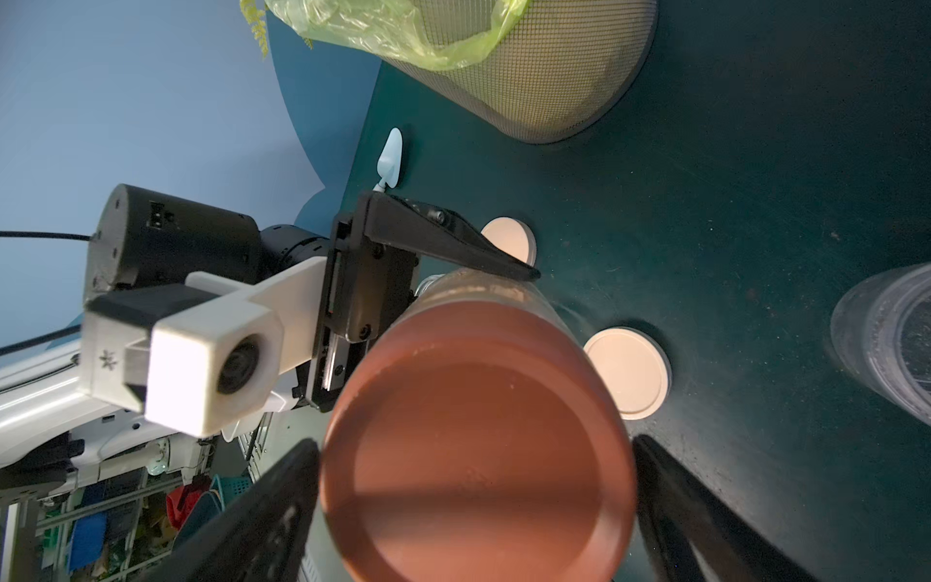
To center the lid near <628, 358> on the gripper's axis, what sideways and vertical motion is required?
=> right by 0.154 metres, down by 0.119 metres
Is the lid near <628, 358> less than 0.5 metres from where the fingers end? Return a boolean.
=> true
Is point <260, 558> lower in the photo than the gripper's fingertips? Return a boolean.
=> true
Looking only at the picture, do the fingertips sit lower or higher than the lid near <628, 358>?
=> lower
